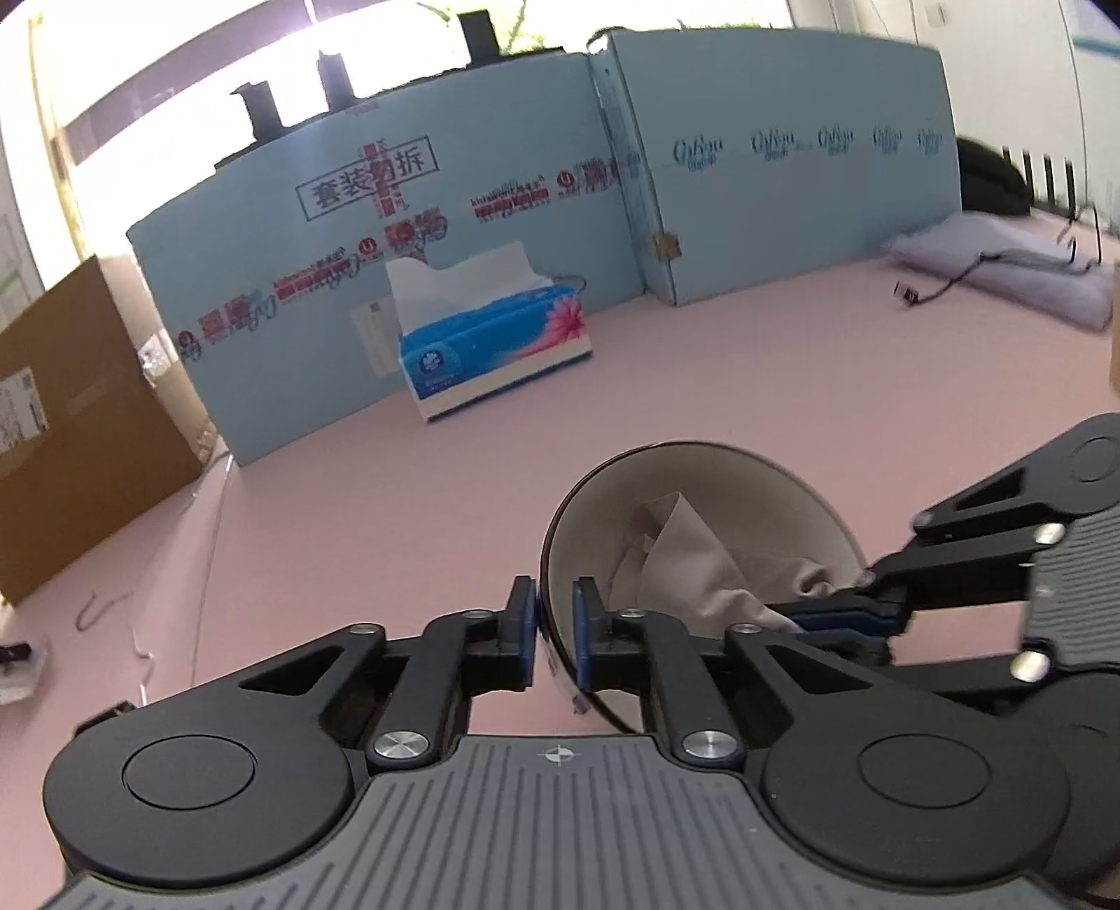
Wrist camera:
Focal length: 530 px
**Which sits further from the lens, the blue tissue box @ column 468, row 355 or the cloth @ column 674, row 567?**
It would be the blue tissue box.

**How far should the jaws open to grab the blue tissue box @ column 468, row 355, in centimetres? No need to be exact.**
About 7 cm across.

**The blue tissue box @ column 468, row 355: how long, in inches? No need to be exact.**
Looks like 6 in.

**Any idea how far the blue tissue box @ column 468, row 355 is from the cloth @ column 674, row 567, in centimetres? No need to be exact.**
28 cm

